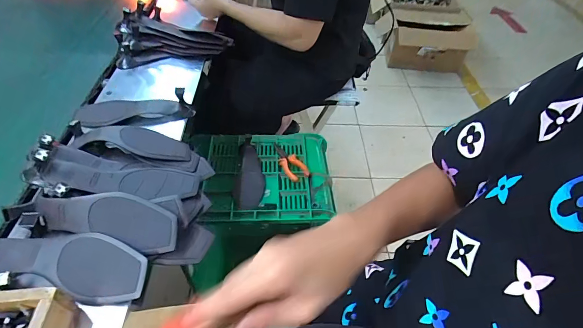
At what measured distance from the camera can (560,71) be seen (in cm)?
26.7

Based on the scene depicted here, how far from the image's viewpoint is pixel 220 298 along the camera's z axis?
0.837 ft

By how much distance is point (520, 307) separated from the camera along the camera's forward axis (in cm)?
21.2

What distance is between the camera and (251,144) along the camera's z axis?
921 mm

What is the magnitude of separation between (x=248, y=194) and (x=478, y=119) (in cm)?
56.1

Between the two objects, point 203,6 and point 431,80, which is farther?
point 431,80

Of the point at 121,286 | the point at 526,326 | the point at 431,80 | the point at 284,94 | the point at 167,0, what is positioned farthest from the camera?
the point at 431,80

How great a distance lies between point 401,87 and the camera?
230.8 centimetres

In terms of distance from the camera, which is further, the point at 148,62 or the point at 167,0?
the point at 167,0

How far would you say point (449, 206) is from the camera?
40.0 cm

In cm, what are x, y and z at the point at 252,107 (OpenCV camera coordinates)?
(-13.4, -19.0, 109.3)

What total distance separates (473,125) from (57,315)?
50.1cm

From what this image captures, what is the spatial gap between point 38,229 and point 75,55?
1.811 ft

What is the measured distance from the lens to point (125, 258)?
0.418 meters

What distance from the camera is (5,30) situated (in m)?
0.884

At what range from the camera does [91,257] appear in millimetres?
414

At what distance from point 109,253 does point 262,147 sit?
1.810 ft

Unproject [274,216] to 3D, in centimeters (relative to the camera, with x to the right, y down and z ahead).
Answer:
(-3.9, 12.1, 75.1)

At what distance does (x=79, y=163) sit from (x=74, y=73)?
0.367 m

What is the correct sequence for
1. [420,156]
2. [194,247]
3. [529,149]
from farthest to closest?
[420,156]
[194,247]
[529,149]

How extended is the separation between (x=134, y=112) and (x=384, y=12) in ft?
8.135

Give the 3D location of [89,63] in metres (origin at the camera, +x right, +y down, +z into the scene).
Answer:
(-0.477, -0.236, 0.762)

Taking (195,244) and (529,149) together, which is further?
(195,244)
